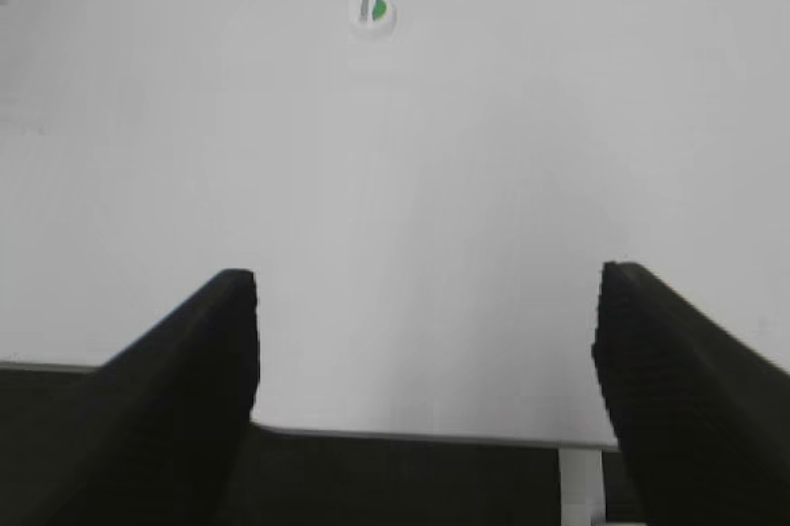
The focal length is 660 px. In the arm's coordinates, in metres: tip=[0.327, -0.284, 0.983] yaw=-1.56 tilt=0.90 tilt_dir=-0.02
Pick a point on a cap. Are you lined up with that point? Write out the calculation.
Cap: pixel (373, 11)
Spot straight below the gripper: (407, 439)
Offset right in the picture ≈ -0.022 m
Offset up in the picture ≈ 0.255 m
Picture right, in the arm's axes = (cos(yaw), sin(yaw)) = (cos(-1.56), sin(-1.56)) = (0.011, -1.000)
Picture up, in the arm's axes = (-sin(yaw), cos(yaw)) = (1.000, 0.011)
Move = offset right * picture right + offset up * picture up = -0.022 * (0.011, -1.000) + 0.255 * (1.000, 0.011) = (0.255, 0.025) m
New position = tip + move = (0.327, -0.284) + (0.255, 0.025) = (0.582, -0.259) m
Length of the move = sqrt(0.255^2 + 0.025^2) = 0.256 m
Lined up (within 0.02 m)? 0.256 >= 0.02, so no
